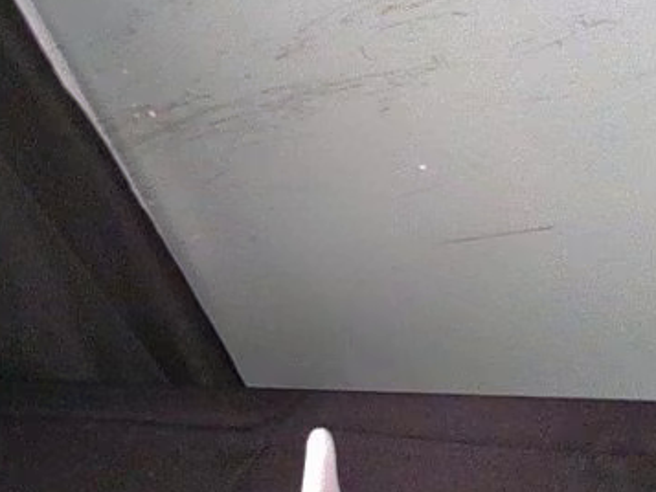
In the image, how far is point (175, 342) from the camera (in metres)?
0.989

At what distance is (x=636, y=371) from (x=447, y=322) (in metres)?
0.202

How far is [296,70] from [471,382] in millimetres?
422

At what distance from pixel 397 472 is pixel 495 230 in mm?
368

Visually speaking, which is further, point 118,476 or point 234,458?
point 118,476

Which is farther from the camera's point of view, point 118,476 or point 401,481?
point 118,476

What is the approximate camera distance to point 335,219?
0.835 meters

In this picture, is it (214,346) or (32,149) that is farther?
(214,346)

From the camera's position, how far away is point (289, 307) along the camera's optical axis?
0.954m

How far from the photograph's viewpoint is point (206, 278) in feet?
3.269

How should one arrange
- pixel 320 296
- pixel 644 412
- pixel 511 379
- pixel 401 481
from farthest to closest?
pixel 320 296, pixel 511 379, pixel 401 481, pixel 644 412

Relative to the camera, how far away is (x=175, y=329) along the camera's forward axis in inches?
38.64

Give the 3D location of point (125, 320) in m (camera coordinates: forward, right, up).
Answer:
(0.973, -0.277, -0.102)

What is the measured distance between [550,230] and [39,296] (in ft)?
2.085

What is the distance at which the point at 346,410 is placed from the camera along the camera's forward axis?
0.508 metres

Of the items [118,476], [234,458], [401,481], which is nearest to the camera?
[401,481]

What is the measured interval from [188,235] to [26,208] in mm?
211

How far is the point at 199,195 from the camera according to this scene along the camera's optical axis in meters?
0.917

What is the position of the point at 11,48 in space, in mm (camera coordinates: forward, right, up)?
(843, -378, 237)

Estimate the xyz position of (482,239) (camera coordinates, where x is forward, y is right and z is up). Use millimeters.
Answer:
(761, 158, 6)

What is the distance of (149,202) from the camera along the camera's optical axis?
965mm

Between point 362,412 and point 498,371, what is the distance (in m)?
0.392

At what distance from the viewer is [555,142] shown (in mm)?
669
